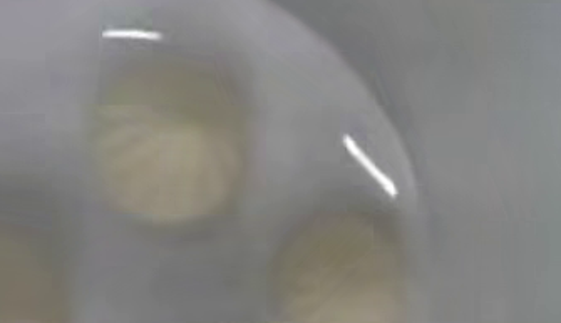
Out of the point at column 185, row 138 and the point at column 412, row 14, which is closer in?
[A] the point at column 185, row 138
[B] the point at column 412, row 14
[A]
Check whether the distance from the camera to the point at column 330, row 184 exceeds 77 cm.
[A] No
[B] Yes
[A]
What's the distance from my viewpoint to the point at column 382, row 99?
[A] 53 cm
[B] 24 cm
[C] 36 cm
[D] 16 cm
[C]
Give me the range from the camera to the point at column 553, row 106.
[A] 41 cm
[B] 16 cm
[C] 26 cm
[A]
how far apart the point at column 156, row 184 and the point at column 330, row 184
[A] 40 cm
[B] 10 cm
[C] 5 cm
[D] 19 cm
[B]
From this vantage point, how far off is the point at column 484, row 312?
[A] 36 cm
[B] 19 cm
[A]
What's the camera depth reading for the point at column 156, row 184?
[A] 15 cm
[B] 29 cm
[B]
